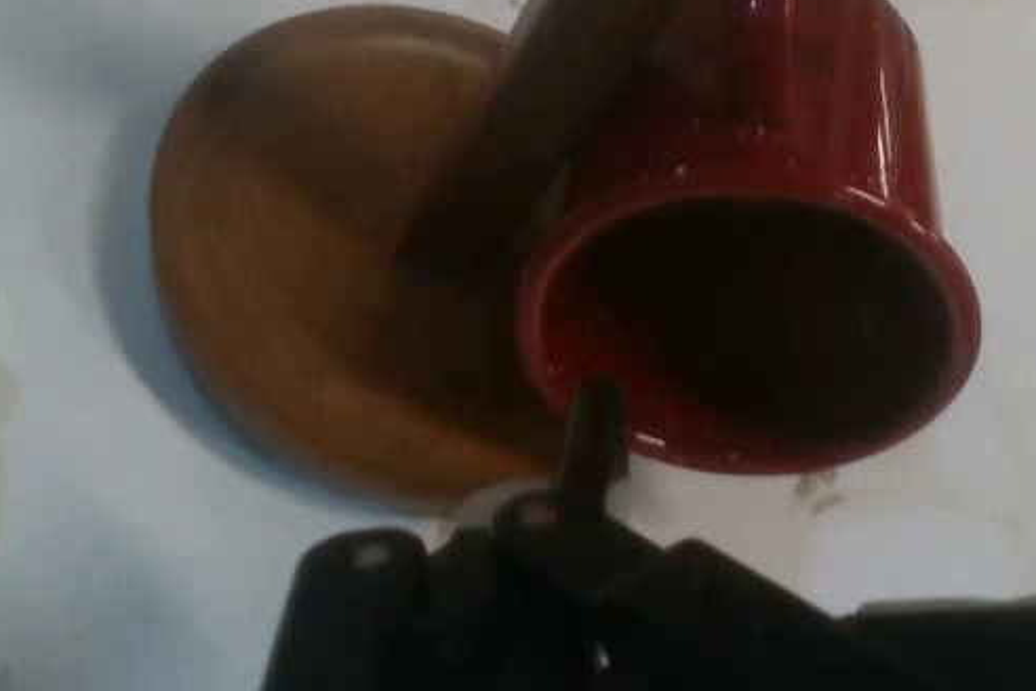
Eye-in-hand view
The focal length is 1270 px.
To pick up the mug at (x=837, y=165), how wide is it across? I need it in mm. 91 millimetres
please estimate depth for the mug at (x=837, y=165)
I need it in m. 0.243 metres
